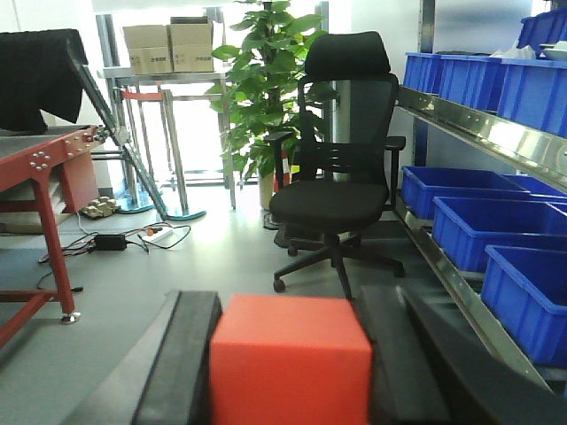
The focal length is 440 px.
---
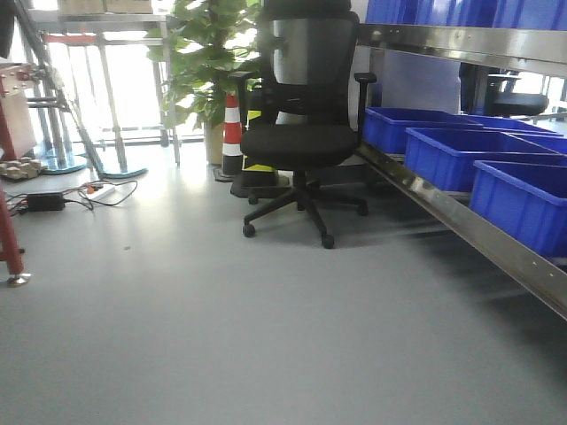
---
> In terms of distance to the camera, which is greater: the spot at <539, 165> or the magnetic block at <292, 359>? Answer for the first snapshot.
the spot at <539, 165>
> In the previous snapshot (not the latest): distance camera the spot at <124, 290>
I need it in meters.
2.08 m
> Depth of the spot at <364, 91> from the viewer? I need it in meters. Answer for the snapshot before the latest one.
2.06 m
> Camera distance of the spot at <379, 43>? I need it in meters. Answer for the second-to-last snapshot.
1.95 m
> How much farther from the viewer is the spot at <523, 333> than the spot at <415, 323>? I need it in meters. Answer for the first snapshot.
0.99 m
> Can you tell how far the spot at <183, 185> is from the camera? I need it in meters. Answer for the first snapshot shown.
2.90 m
